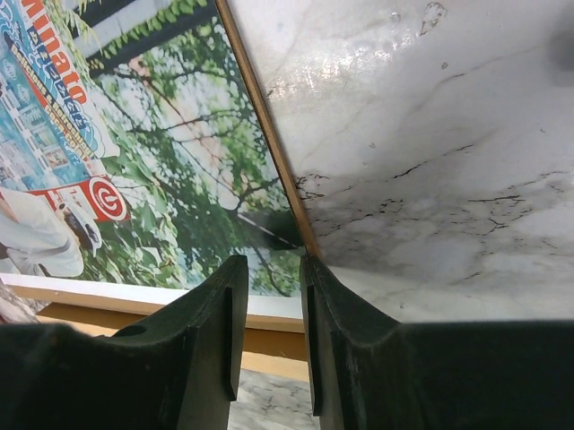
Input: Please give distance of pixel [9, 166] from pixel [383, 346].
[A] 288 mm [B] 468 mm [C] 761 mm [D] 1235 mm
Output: A
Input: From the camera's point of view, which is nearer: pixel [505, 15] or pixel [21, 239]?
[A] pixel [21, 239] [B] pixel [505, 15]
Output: B
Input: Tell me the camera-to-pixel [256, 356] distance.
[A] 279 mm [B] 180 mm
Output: B
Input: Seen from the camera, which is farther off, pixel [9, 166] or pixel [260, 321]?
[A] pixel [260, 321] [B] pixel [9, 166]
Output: B
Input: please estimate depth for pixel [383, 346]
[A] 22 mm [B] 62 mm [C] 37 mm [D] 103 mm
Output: C
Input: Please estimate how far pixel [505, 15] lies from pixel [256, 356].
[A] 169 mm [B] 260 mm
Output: A
